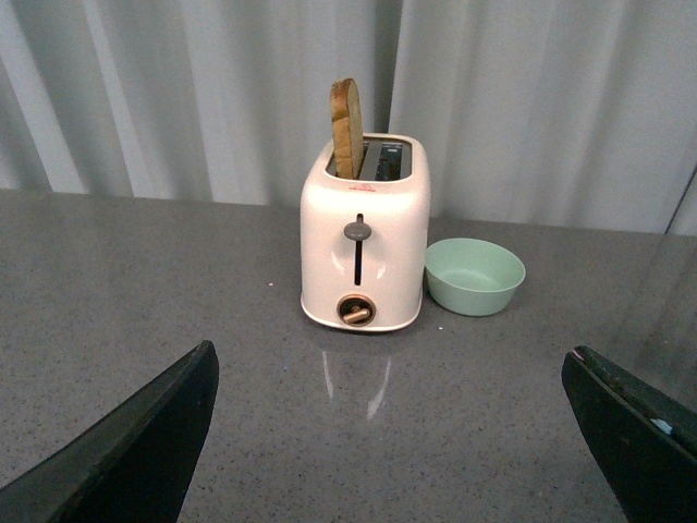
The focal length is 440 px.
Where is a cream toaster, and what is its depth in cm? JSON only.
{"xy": [364, 226], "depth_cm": 37.5}
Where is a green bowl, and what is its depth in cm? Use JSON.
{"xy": [475, 277], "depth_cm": 57.2}
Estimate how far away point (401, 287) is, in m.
0.43
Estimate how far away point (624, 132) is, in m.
0.64
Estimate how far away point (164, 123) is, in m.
0.71
